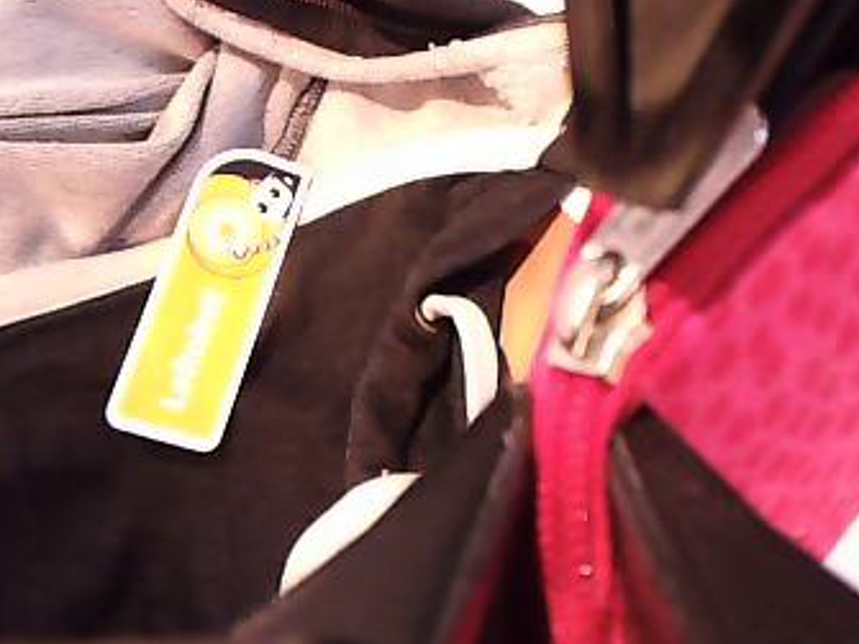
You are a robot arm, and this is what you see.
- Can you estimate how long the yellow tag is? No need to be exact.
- 4 in
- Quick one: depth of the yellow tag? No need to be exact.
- 15 in
